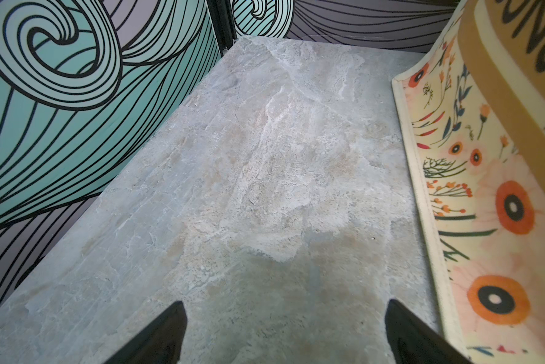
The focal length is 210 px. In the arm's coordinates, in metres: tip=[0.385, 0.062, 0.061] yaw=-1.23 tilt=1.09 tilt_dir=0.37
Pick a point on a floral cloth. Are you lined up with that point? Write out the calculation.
Floral cloth: pixel (512, 257)
Spot straight below the gripper: (288, 322)
Gap right in the picture ≈ 0.146 m
Gap up in the picture ≈ 0.028 m
Picture right, in the arm's axes = (cos(yaw), sin(yaw)) = (cos(-1.23), sin(-1.23)) = (0.334, -0.942)
Picture up, in the arm's axes = (-sin(yaw), cos(yaw)) = (0.942, 0.334)
Move = gap right × picture right + gap up × picture up = 0.146 × (0.334, -0.942) + 0.028 × (0.942, 0.334) = (0.075, -0.128) m
Goal = tip + move = (0.385, 0.062) + (0.075, -0.128) = (0.460, -0.066) m
Length of the move = √(0.075² + (-0.128)²) = 0.148 m
Lined up (within 0.02 m)? 0.148 ≥ 0.02, so no
